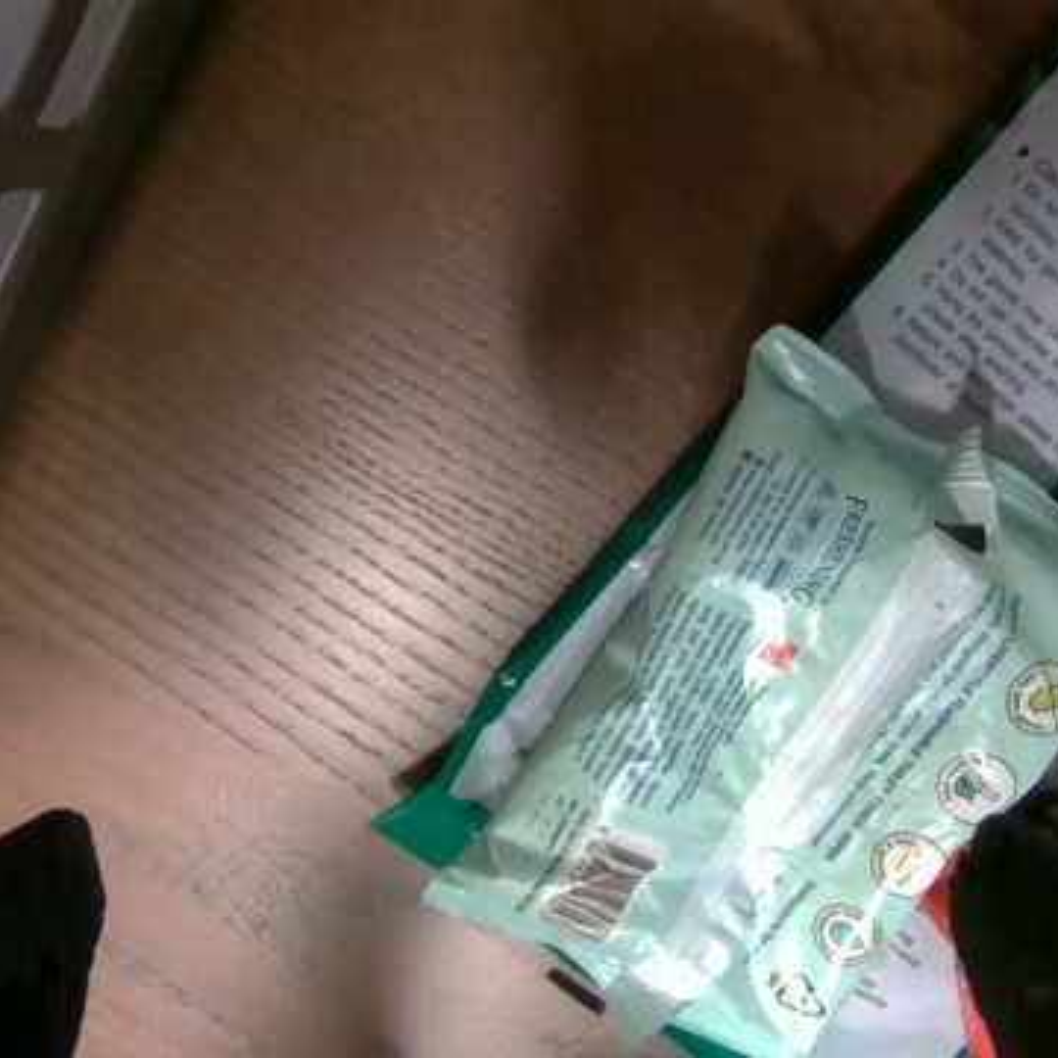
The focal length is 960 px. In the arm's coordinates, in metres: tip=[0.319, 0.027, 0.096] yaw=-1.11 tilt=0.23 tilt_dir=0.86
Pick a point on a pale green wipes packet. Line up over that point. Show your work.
Pale green wipes packet: pixel (821, 706)
Where the gripper would land: (560, 566)
Offset right in the picture ≈ 0.047 m
Offset up in the picture ≈ -0.013 m
Picture right, in the arm's axes = (cos(yaw), sin(yaw)) = (cos(-1.11), sin(-1.11)) = (0.445, -0.896)
Picture up, in the arm's axes = (-sin(yaw), cos(yaw)) = (0.896, 0.445)
Move = offset right × picture right + offset up × picture up = 0.047 × (0.445, -0.896) + (-0.013) × (0.896, 0.445) = (0.009, -0.048) m
Goal = tip + move = (0.319, 0.027) + (0.009, -0.048) = (0.328, -0.021) m
Length of the move = √(0.009² + (-0.048)²) = 0.049 m
Lined up before moving (within 0.02 m)? 0.049 ≥ 0.02, so no
